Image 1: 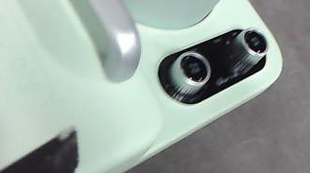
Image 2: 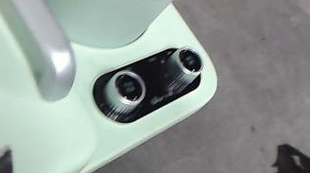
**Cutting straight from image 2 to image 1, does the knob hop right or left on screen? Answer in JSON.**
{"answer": "right"}

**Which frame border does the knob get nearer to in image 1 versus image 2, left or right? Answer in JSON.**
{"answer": "right"}

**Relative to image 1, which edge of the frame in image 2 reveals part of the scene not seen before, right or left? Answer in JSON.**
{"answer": "right"}

